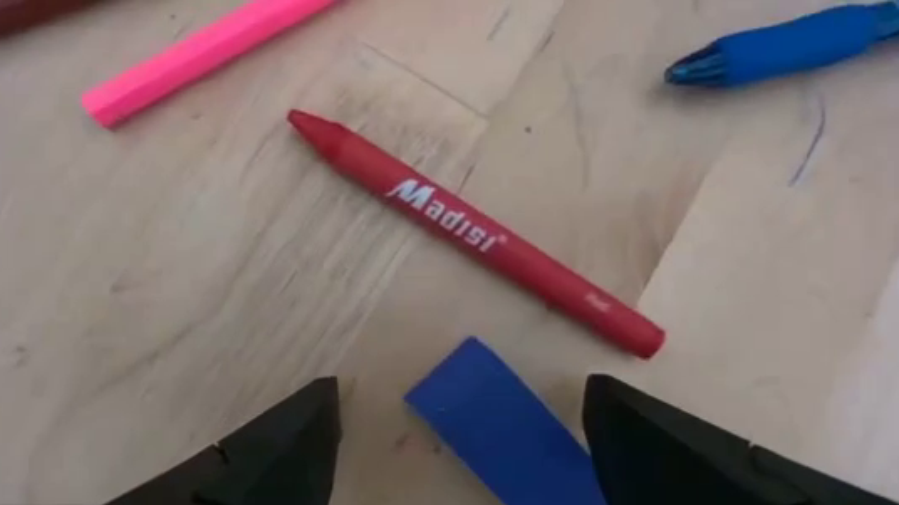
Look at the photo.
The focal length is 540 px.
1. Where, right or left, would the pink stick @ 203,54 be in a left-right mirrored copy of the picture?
right
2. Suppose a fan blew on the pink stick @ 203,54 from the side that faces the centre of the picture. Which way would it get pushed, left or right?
left
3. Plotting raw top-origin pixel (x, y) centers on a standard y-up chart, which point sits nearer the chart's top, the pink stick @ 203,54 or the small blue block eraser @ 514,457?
the small blue block eraser
